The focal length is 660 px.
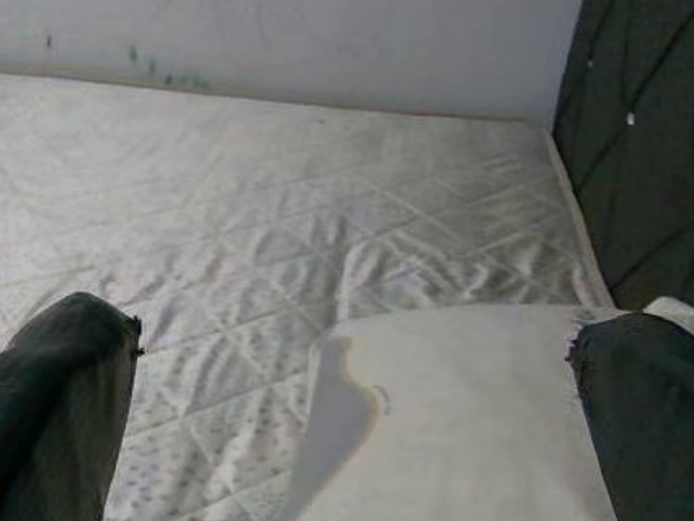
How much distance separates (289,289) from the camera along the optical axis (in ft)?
2.566

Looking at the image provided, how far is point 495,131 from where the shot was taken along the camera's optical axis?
1.230m

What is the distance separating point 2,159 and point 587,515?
1.012m

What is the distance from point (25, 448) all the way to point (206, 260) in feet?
2.545

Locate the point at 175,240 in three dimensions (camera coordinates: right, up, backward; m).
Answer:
(-0.223, 0.024, -0.855)

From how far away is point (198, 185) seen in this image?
3.265 ft

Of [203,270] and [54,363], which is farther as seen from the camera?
[203,270]

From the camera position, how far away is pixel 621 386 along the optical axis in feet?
0.305

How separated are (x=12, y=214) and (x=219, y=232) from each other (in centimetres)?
29.0

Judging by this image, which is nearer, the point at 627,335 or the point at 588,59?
the point at 627,335

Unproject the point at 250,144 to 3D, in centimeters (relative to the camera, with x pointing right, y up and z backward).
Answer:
(-16.5, 19.5, -113.7)

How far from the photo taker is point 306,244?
87.4 centimetres

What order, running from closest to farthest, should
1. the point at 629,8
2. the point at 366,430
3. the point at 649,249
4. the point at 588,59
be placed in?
the point at 366,430, the point at 649,249, the point at 629,8, the point at 588,59

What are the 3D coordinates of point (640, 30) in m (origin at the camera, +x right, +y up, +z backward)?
(0.352, 0.276, -0.845)

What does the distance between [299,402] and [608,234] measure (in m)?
0.451

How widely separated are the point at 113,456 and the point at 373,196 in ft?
3.011

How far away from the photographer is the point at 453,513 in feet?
1.116

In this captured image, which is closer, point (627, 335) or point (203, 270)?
point (627, 335)

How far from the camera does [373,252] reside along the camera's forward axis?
0.865 meters

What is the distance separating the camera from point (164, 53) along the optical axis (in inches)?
53.04

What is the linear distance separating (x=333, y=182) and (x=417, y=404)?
0.647 metres

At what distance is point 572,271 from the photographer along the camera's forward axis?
2.799 ft

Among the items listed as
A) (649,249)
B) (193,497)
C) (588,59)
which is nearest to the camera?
(193,497)
